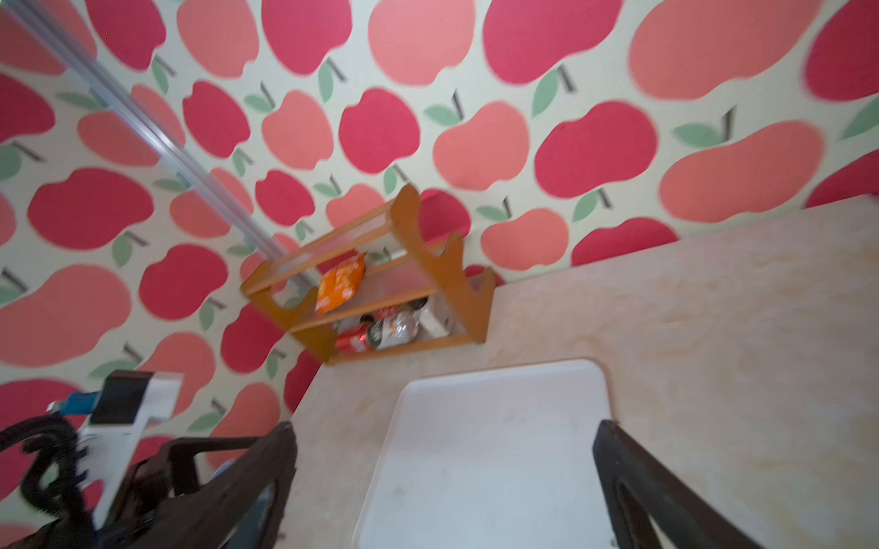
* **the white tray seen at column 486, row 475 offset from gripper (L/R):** 2.5 inches right
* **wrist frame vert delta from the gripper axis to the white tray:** 13.7 inches down
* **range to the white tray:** 16.9 inches
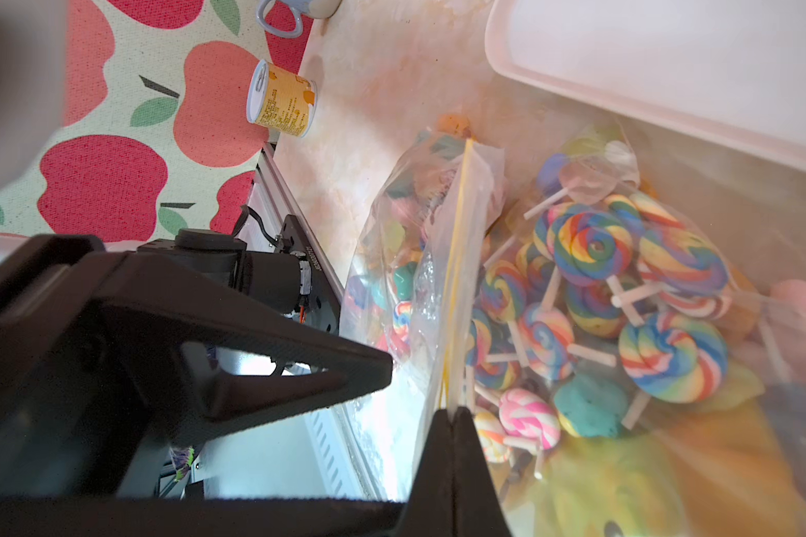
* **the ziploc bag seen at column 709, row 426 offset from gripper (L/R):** 3.0 inches right
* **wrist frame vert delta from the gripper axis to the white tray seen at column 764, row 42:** 3.5 inches up
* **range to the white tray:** 5.2 inches
